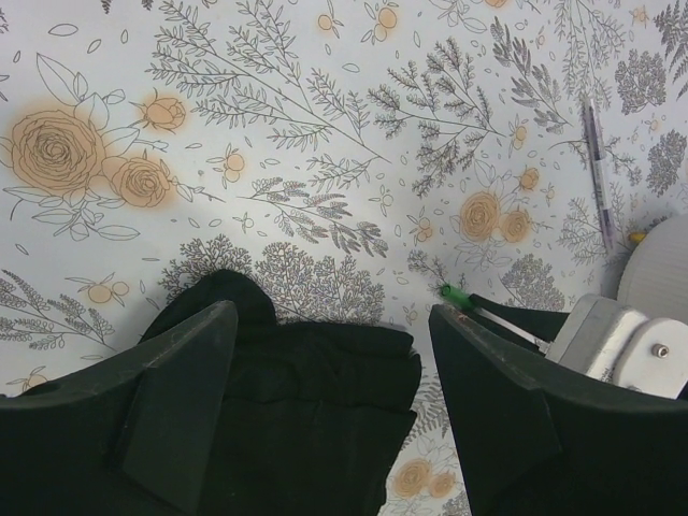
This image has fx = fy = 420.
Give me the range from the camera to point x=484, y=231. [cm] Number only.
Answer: 33.5
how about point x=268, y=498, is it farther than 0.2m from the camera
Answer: Yes.
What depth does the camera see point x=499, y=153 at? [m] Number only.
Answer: 0.321
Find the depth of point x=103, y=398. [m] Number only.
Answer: 0.069
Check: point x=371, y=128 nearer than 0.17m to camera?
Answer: No.
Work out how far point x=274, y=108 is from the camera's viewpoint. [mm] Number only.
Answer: 247
